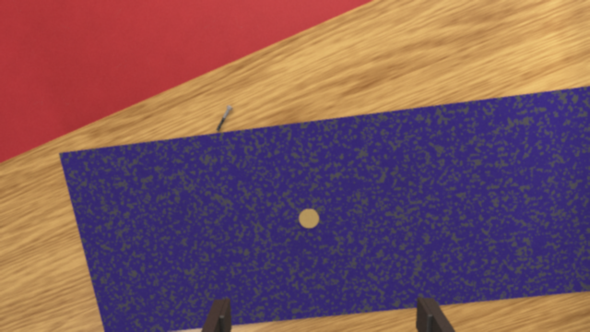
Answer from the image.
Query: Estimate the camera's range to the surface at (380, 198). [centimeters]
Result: Looks like 41.4 centimeters.
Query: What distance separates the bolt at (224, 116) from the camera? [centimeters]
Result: 40.0 centimeters from the camera.
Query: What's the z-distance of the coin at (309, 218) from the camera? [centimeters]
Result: 41.9 centimeters.
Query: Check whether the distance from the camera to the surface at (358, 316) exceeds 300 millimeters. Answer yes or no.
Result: yes
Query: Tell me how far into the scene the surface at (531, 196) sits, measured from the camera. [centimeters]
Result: Somewhere near 40.8 centimeters.
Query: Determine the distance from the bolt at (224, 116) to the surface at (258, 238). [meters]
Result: ~0.144 meters
